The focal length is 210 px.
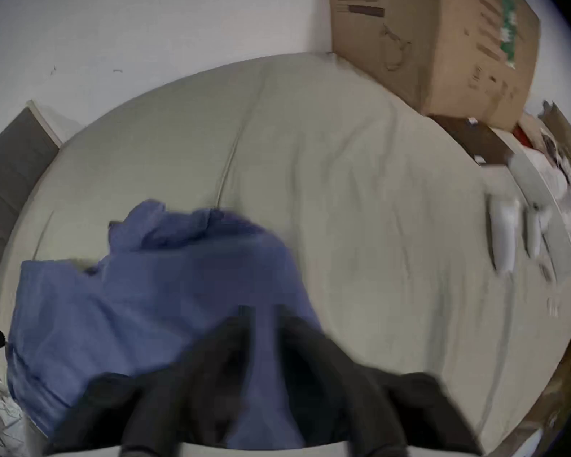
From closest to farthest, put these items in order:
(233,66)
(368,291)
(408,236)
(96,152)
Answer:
1. (368,291)
2. (408,236)
3. (96,152)
4. (233,66)

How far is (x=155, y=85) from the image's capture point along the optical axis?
2.018ft

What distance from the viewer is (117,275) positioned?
180 millimetres

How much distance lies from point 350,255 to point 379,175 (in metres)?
0.13

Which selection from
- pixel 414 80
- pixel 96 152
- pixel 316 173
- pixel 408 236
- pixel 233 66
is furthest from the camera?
pixel 233 66

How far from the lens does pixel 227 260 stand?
0.19 m

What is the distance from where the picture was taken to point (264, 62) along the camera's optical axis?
1.897 ft

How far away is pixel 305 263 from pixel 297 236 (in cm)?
3.0

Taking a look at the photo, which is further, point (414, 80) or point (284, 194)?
point (414, 80)

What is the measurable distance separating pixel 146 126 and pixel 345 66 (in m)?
0.63

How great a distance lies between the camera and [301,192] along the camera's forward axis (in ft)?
0.80

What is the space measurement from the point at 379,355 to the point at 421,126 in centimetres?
40.3

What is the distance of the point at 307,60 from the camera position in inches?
22.26

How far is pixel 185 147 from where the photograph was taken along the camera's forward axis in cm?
31.9

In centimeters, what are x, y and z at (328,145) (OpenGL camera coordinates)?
(6.6, 12.3, -28.8)

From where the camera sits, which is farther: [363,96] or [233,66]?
[233,66]

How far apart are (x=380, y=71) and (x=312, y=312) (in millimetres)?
631

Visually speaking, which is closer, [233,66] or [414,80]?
[414,80]

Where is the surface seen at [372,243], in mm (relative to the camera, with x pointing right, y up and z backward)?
(92, -16, -205)

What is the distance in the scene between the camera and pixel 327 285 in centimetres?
18.6

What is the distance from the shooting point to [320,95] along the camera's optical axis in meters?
0.39

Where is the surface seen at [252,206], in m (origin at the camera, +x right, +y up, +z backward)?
(-0.038, 0.025, -0.237)

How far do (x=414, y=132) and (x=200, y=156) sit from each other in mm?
385
